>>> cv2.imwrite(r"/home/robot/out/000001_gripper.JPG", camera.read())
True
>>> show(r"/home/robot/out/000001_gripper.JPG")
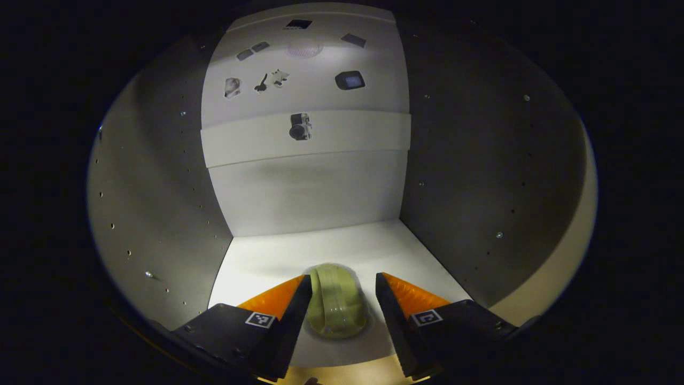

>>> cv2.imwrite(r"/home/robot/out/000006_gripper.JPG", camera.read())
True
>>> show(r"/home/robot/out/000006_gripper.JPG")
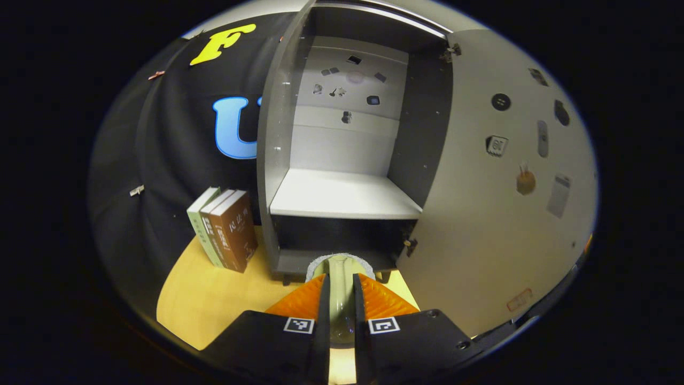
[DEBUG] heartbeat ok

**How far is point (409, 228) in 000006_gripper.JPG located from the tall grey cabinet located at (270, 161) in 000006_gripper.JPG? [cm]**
Approx. 37.1 cm

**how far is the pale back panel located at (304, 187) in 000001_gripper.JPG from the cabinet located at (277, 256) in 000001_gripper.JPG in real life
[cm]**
Approx. 14.0 cm

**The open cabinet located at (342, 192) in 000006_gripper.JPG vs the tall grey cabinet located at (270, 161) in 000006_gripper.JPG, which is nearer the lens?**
The tall grey cabinet

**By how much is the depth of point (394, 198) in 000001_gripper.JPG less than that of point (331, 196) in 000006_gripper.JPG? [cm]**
6.7 cm

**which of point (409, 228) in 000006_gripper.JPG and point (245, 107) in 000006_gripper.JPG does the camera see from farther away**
Point (245, 107) in 000006_gripper.JPG

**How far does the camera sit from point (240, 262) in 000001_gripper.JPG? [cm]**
Approx. 23.1 cm

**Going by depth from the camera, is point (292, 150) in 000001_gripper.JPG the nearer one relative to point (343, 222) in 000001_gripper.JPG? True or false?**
True

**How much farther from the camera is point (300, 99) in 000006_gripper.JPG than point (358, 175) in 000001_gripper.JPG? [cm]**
17.1 cm

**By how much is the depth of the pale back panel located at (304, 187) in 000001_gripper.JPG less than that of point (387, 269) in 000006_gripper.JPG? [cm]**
14.7 cm

